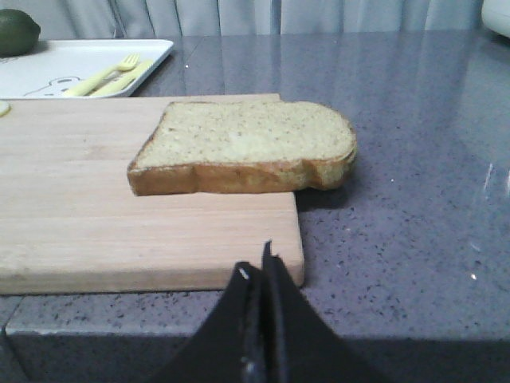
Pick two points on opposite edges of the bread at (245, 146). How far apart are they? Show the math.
Real span: about 14.0 cm
Opposite edges: (140, 149), (355, 144)
Span in the image = sqrt((355 - 140)^2 + (149 - 144)^2) = 215 px
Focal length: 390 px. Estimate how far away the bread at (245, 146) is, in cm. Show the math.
Distance from the camera = focal length * real span / span in the image = 390 * 14.0 / 215 = 25.4 cm
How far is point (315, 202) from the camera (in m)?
0.261
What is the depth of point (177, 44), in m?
0.677
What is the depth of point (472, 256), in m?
0.214
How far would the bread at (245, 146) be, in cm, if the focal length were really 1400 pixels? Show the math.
Distance from the camera = focal length * real span / span in the image = 1400 * 14.0 / 215 = 91.2 cm
